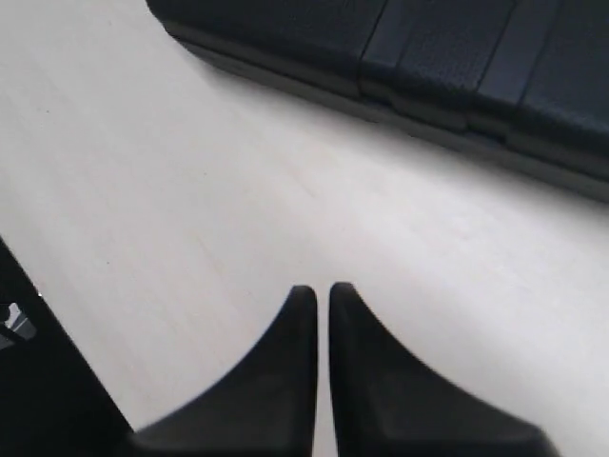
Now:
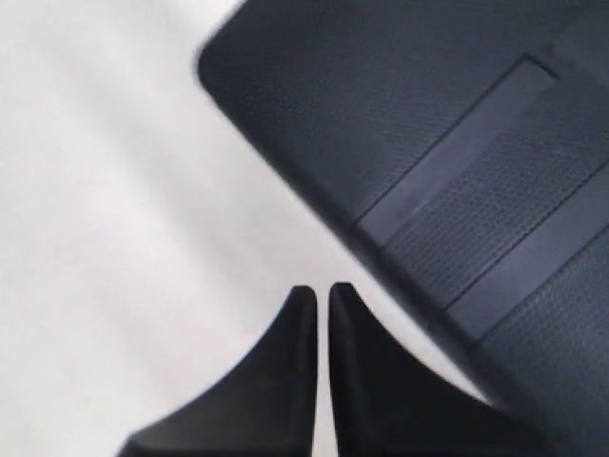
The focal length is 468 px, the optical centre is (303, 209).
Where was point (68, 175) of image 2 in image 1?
out of view
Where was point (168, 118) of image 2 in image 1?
out of view
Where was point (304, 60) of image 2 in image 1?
out of view
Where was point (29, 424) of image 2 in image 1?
[106, 138]
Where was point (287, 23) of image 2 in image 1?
out of view
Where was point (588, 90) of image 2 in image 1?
out of view
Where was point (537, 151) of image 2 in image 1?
out of view
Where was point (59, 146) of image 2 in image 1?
out of view
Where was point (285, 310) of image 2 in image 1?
on the gripper
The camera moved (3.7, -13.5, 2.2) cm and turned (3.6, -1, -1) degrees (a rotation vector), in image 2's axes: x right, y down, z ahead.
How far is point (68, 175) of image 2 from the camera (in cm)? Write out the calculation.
In image 1: out of view, so can't triangulate
Estimated depth ≈ 27.5 cm
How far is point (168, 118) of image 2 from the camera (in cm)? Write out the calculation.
In image 1: out of view, so can't triangulate
Estimated depth ≈ 26.2 cm
